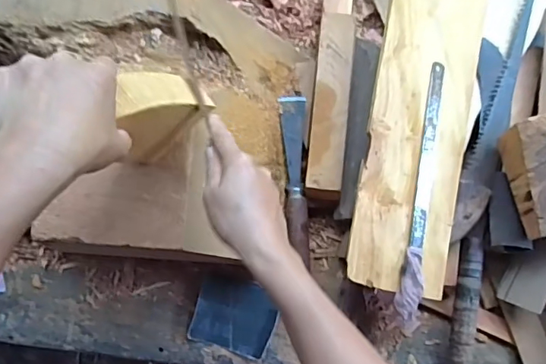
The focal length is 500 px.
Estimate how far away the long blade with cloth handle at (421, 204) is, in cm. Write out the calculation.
Opposite edges: (444, 65), (401, 330)
Physical size ≈ 33.1 cm
Size in the image = √((444 − 401)² + (330 − 65)²) = 268 px
Distance from the camera = focal length × physical size ÷ size in the image = 500 × 33.1 ÷ 268 = 61.8 cm
